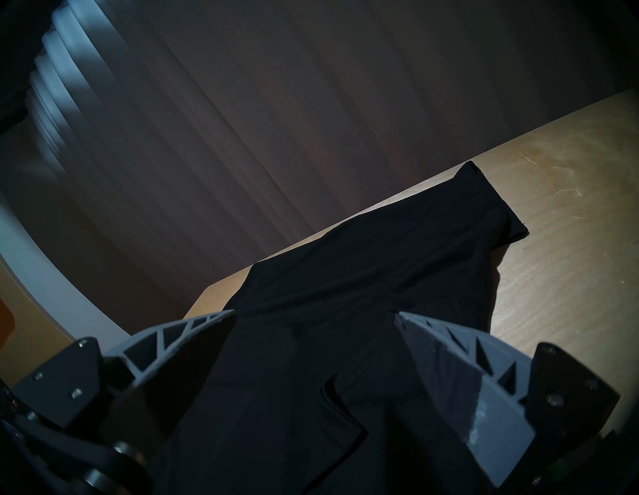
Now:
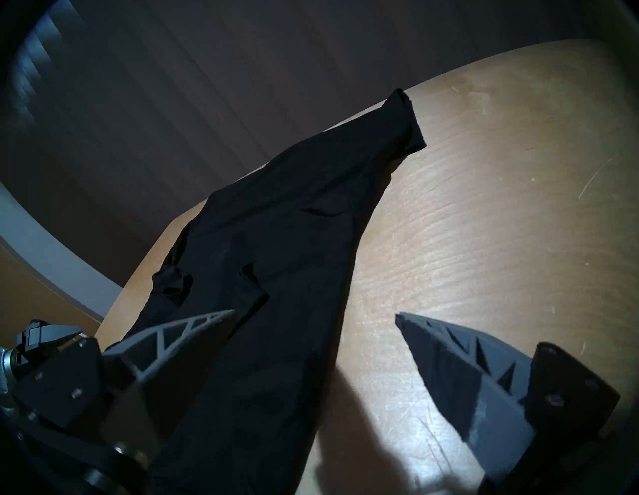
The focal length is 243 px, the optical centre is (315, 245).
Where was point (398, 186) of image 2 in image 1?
[512, 288]
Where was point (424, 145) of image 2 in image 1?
[527, 233]
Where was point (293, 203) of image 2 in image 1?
[368, 294]
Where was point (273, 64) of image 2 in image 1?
[309, 131]
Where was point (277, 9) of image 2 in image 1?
[312, 76]
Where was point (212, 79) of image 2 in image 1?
[249, 146]
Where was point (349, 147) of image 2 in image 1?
[425, 227]
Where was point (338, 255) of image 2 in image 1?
hidden
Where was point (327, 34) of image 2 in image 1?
[362, 100]
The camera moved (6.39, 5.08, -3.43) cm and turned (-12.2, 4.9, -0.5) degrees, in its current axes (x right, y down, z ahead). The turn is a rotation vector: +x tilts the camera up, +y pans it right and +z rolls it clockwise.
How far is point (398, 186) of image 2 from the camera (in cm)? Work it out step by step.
In image 1: (512, 288)
Lens distortion: too large to triangulate
Depth ≈ 22.5 cm
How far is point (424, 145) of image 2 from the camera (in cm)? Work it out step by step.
In image 1: (527, 233)
Lens distortion: too large to triangulate
Depth ≈ 24.1 cm
